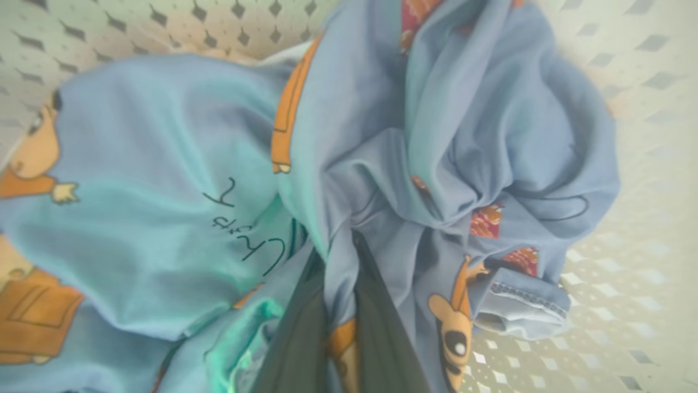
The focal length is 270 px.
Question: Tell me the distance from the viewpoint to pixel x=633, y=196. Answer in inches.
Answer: I'd say 3.7 inches.

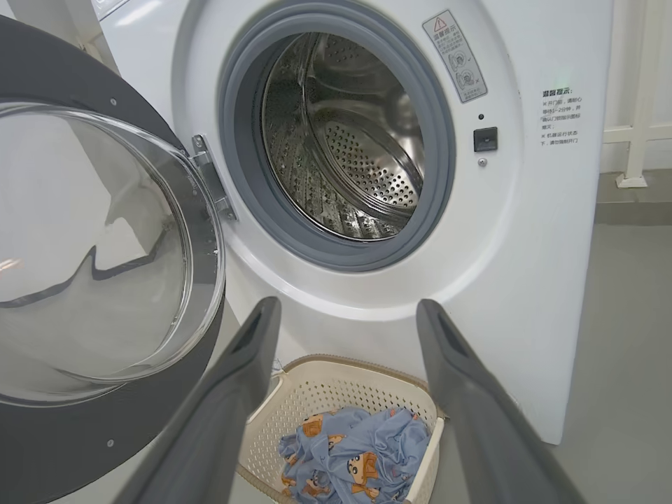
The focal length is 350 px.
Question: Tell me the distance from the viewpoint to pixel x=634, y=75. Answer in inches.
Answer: I'd say 32.8 inches.

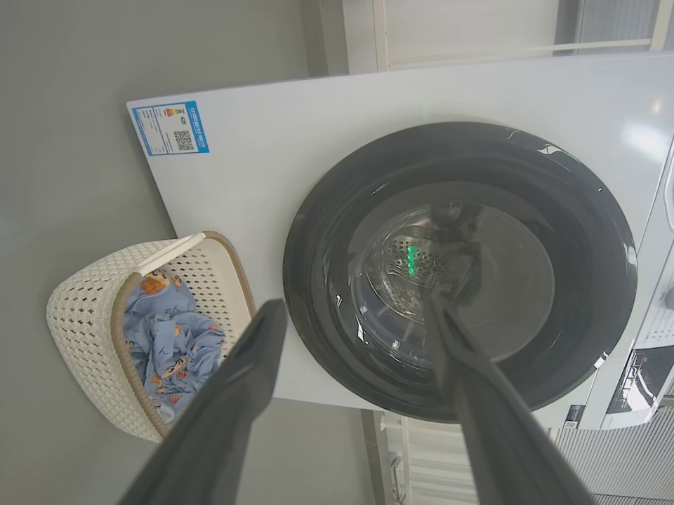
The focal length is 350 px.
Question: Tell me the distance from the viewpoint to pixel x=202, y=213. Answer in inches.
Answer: I'd say 21.5 inches.

